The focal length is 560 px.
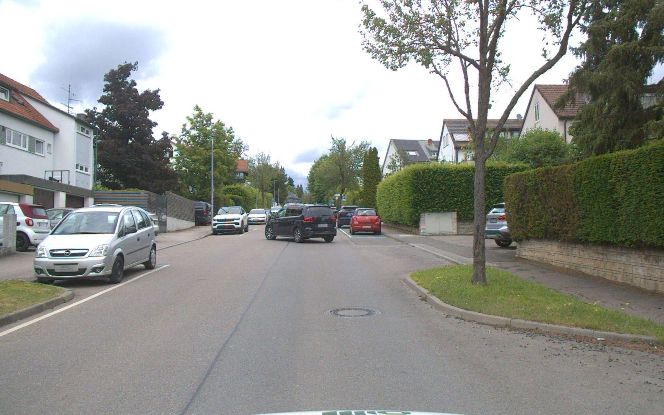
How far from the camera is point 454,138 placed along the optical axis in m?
67.5

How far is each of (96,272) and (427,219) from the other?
2180 cm

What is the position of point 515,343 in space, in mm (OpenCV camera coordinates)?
(2023, 1507, 6348)

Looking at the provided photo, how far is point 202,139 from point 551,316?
1975 inches

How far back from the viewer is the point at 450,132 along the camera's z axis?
68.3m

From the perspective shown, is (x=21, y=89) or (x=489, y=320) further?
(x=21, y=89)

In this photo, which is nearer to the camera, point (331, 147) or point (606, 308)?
point (606, 308)

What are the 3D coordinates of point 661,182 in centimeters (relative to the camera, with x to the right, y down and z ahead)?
(515, -34, 886)

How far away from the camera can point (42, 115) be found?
3810 centimetres

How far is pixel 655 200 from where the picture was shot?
9.08 metres

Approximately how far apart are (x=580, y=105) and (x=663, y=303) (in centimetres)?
815

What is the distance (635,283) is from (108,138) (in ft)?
148

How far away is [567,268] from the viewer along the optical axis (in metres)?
12.9

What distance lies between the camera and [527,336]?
263 inches

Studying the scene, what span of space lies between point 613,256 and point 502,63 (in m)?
4.31

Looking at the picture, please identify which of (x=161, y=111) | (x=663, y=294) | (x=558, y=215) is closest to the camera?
(x=663, y=294)

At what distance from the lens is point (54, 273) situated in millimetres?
10937

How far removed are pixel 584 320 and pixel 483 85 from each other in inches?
178

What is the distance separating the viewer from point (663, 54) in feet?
36.9

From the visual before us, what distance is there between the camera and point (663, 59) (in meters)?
11.3

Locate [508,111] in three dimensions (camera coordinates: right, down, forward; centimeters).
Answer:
(297, -153, 967)

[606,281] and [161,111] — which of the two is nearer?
[606,281]

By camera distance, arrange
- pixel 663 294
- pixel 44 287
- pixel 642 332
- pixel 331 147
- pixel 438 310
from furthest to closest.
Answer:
pixel 331 147
pixel 44 287
pixel 663 294
pixel 438 310
pixel 642 332
